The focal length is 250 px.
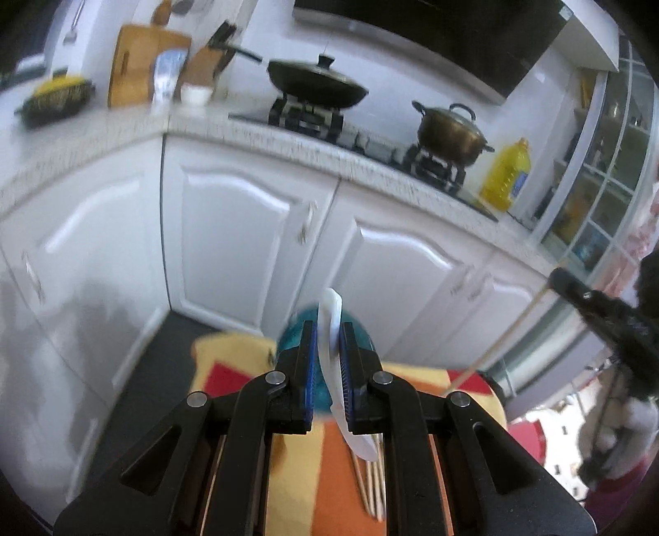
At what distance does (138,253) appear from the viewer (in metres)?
0.546

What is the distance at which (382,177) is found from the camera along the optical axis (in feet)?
1.578

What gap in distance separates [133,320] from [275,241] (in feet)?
1.650

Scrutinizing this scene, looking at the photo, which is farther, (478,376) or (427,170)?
(427,170)

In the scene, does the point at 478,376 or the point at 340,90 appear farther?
the point at 340,90

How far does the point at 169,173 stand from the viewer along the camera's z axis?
1.735 ft

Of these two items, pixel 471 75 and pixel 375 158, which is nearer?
pixel 375 158

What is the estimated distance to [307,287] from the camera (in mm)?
705

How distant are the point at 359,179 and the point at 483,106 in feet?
2.825

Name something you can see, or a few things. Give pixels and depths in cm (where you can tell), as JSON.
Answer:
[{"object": "teal-rimmed utensil cup", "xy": [294, 330], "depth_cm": 26.4}, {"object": "white plastic spoon", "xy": [332, 313], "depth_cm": 12.6}, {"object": "brass pot", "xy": [451, 127], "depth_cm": 59.4}, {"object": "black wok", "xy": [317, 85], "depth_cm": 54.6}, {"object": "yellow oil bottle", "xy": [507, 173], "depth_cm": 81.7}, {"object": "chopstick", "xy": [507, 333]}]

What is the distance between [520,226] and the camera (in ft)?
2.782

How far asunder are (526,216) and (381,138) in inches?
33.26

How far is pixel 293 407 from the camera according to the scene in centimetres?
7.0

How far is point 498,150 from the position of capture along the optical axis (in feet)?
2.868

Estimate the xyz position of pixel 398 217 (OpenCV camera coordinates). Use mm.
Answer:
(166, -119, 554)

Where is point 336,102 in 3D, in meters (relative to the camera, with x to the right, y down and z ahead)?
(0.030, -0.483, 0.620)

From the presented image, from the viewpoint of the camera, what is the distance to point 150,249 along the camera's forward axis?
1.986ft

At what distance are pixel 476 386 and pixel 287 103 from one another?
0.940m
